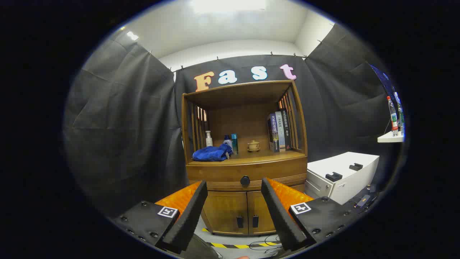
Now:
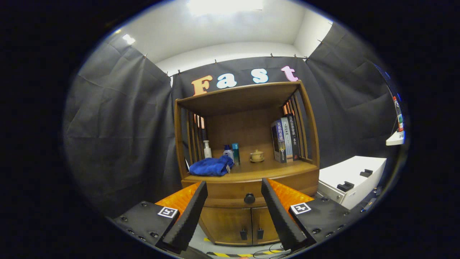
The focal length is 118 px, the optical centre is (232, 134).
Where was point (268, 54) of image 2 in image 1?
[268, 53]
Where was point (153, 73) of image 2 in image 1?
[158, 68]
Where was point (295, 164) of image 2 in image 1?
[287, 153]
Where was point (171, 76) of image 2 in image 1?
[174, 71]
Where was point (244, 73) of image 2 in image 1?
[244, 70]
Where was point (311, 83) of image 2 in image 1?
[309, 81]
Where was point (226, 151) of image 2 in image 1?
[226, 141]
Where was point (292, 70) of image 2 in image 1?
[291, 68]
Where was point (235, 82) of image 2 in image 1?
[235, 79]
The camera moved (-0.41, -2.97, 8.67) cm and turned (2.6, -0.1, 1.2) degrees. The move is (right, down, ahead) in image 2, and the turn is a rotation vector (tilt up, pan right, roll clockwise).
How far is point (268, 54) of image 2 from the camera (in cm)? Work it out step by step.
Same point in image 1: (268, 53)
Lens distortion: too large to triangulate
Depth by eye: about 136.4 cm
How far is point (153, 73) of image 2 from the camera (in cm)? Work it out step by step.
Same point in image 1: (158, 68)
Lens distortion: too large to triangulate
Depth by eye: about 107.5 cm
